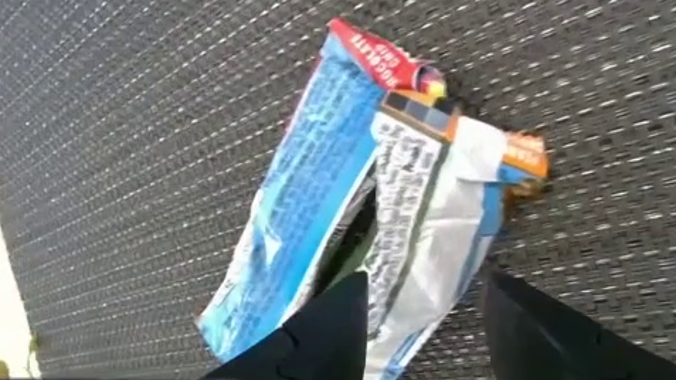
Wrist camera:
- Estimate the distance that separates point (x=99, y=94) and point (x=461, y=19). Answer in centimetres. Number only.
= 17.2
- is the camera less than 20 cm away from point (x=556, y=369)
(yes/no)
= Yes.
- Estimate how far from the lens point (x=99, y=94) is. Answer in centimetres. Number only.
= 22.1
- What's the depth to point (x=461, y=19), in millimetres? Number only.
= 122
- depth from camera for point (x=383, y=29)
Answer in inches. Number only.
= 5.3
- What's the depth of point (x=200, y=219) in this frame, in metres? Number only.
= 0.185
